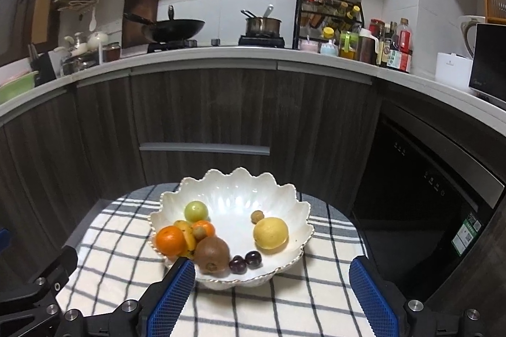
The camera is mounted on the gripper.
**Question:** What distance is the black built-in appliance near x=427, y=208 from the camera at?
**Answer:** 0.478 m

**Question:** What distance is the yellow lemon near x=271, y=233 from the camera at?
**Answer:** 0.369 m

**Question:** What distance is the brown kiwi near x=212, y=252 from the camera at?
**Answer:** 0.326 m

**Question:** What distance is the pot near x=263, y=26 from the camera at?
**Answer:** 0.794 m

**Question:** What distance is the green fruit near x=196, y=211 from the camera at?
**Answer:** 0.407 m

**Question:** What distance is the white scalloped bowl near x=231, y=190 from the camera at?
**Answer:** 0.487 m

